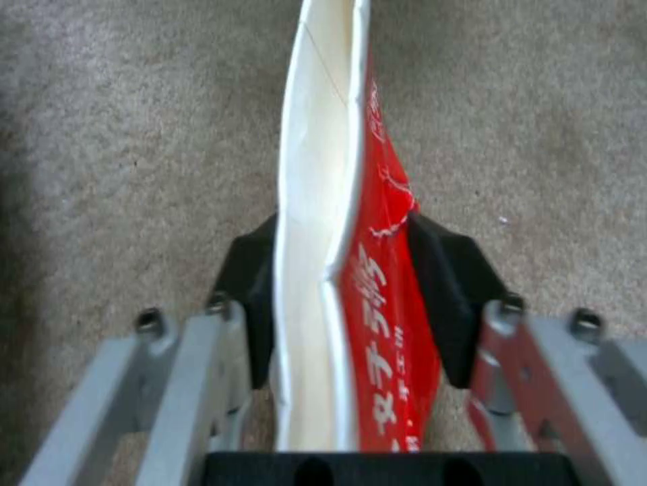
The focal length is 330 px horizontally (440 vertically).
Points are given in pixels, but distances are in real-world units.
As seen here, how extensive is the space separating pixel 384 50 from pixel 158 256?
0.194 meters

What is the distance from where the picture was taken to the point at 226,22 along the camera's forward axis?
0.247 meters

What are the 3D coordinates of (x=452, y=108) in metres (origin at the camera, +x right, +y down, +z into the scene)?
(0.093, -0.073, 0.236)

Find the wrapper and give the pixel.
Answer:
(351, 270)

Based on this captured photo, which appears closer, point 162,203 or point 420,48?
point 162,203

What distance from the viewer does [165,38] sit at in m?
0.236

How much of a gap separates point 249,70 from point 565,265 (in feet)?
0.744

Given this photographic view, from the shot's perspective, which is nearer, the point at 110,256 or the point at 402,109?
the point at 110,256

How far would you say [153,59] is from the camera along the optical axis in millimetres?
228

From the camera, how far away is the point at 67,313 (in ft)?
0.542

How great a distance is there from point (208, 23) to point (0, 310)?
186mm

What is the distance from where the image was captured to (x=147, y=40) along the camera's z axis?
23.5cm

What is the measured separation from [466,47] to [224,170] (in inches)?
8.00

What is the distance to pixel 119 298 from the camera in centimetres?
17.0

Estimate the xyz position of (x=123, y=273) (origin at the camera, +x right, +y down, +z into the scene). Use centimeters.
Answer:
(-10.8, 1.2, 17.5)

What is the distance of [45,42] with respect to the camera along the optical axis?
226 millimetres

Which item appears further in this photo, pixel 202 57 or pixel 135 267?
pixel 202 57

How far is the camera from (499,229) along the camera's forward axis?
0.665ft
